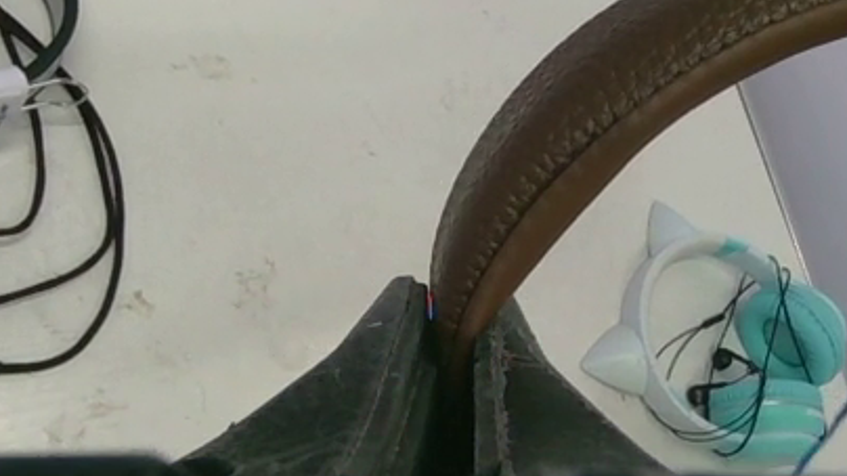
**If the ear cup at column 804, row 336 were nudged toward the picture's centre line, which way would it travel, right or left?**
left

**If the ear cup were nudged away from the picture's centre line, which way would it travel, left or right?**
right

